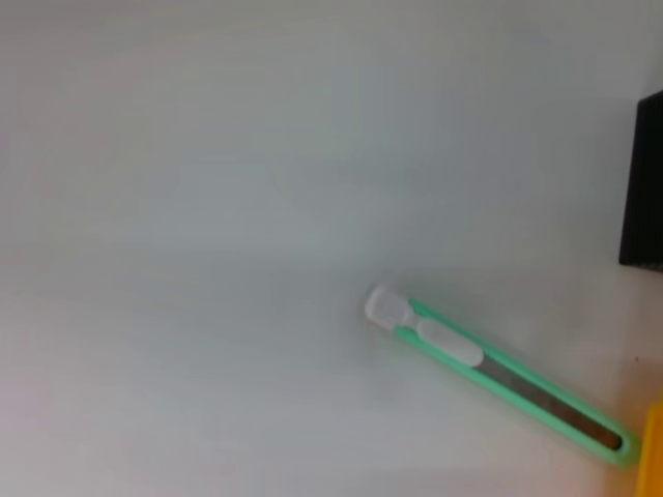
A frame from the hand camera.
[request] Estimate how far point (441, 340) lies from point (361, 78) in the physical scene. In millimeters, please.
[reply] My estimate is 108 mm.
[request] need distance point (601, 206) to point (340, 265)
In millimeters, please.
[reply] Roughly 112 mm.
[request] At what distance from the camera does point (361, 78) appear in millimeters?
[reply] Estimated at 250 mm.
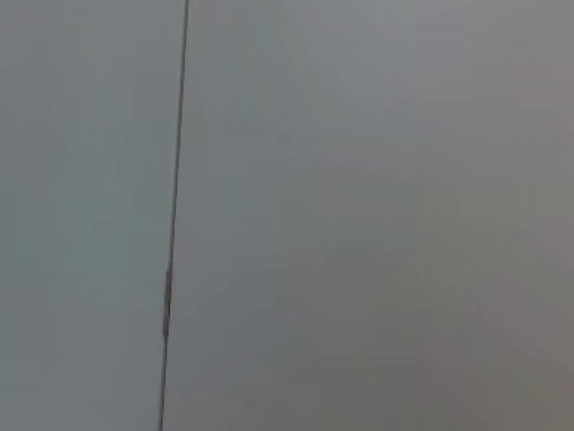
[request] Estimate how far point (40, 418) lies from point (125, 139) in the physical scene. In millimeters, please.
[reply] My estimate is 233 mm.
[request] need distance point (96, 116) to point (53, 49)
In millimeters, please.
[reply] Roughly 83 mm.
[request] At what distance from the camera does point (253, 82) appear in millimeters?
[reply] Estimated at 597 mm.
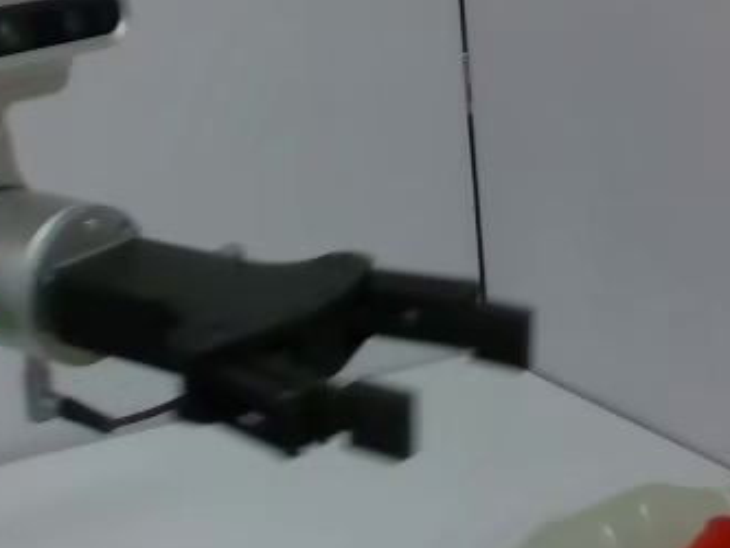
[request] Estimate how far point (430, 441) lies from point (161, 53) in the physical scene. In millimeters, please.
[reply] My estimate is 311 mm.
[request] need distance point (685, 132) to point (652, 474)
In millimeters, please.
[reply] Roughly 198 mm.
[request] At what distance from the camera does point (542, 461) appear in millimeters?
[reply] Estimated at 816 mm.
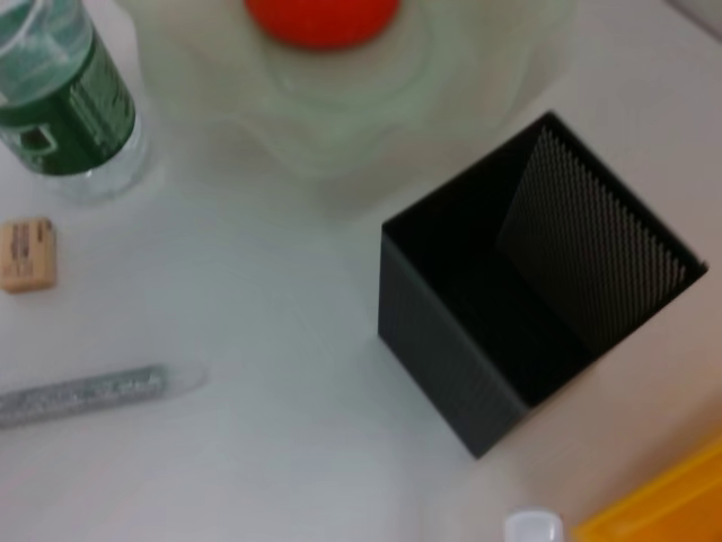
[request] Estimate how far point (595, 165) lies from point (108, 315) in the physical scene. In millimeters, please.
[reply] My estimate is 221 mm.
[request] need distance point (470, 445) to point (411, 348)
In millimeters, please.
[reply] Roughly 49 mm.
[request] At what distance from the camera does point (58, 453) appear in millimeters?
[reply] Estimated at 292 mm.
